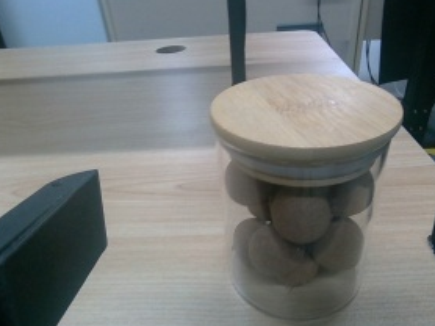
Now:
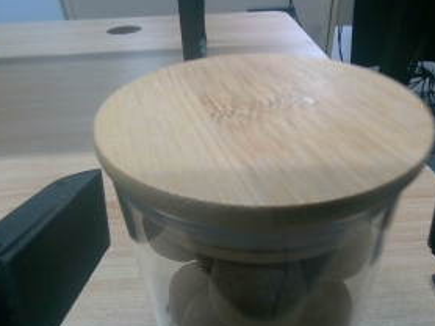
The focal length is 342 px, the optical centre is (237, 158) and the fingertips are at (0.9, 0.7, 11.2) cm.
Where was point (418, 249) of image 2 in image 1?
[419, 221]
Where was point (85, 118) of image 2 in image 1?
[147, 123]
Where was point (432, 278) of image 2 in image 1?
[427, 238]
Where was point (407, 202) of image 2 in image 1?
[411, 187]
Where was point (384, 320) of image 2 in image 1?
[389, 264]
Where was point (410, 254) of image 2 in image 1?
[413, 223]
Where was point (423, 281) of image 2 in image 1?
[421, 241]
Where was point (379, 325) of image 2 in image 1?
[385, 267]
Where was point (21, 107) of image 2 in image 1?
[94, 114]
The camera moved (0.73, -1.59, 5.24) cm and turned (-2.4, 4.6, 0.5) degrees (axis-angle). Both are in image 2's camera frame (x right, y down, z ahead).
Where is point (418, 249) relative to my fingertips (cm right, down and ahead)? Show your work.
In image 1: (419, 221)
Lens distortion: small
Without the rotation = (419, 221) rotated by (2.4, -4.6, -0.5) degrees = (385, 203)
Parallax in y = 203 - 249 = -46 px
Pixels from centre = 203 - 158 = 45 px
Depth = (focal length × move down - pixels from centre × move ahead) / parallax = (342 × (-1.59) - 45 × 5.24) / (-46) = (-543.78 - 235.8) / (-46) = -779.58 / (-46) = 16.9 cm
Right of the camera = (x - centre x) × depth / focal length = (418 - 237) × 16.9 / 342 = 8.9 cm
Down from the camera = (y - centre y) × depth / focal length = (249 - 158) × 16.9 / 342 = 4.5 cm
Offset = (right, down, depth) - fingertips = (8.9, 4.5, 16.9) - (0.9, 0.7, 11.2) = (8.0, 3.8, 5.7) cm
Between the fingers? no
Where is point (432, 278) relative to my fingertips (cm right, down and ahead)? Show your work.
In image 1: (427, 238)
Lens distortion: small
Without the rotation = (427, 238) rotated by (2.4, -4.6, -0.5) degrees = (392, 219)
Parallax in y = 219 - 278 = -59 px
Pixels from centre = 219 - 158 = 61 px
Depth = (focal length × move down - pixels from centre × move ahead) / parallax = (342 × (-1.59) - 61 × 5.24) / (-59) = (-543.78 - 319.64) / (-59) = -863.42 / (-59) = 14.6 cm
Right of the camera = (x - centre x) × depth / focal length = (432 - 237) × 14.6 / 342 = 8.3 cm
Down from the camera = (y - centre y) × depth / focal length = (278 - 158) × 14.6 / 342 = 5.1 cm
Offset = (right, down, depth) - fingertips = (8.3, 5.1, 14.6) - (0.9, 0.7, 11.2) = (7.4, 4.4, 3.4) cm
Between the fingers? no
